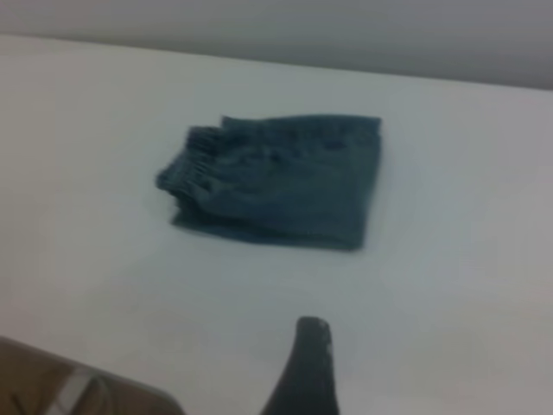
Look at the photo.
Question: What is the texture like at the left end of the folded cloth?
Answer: It is bunched and ridged, like gathered elastic.

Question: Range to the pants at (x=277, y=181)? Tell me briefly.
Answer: Somewhere near 67.2 centimetres.

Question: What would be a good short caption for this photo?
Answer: Folded dark blue-green garment on a white surface

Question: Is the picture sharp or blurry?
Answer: Somewhat blurry

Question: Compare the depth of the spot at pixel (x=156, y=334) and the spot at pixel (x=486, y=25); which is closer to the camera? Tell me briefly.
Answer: The spot at pixel (x=156, y=334) is closer to the camera.

